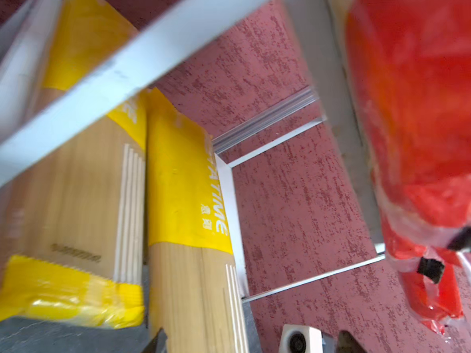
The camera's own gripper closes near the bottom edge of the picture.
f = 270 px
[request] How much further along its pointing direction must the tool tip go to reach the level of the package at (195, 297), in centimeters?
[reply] Approximately 8.2 centimeters.
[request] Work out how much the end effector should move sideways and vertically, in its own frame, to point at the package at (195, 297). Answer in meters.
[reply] Left: 0.042 meters; down: 0.065 meters.
